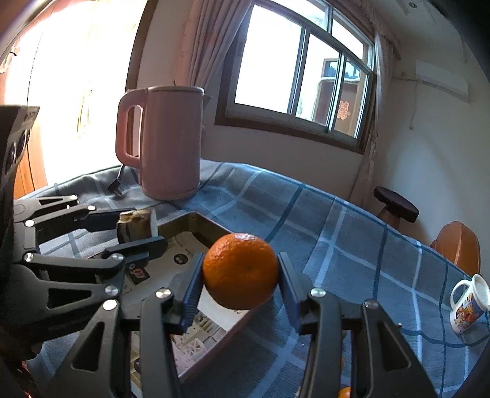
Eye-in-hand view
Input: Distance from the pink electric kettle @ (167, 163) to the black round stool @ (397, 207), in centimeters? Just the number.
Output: 202
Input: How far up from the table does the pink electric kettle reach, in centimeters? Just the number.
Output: 21
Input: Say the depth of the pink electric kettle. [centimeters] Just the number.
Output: 33
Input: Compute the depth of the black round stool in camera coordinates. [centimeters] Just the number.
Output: 139
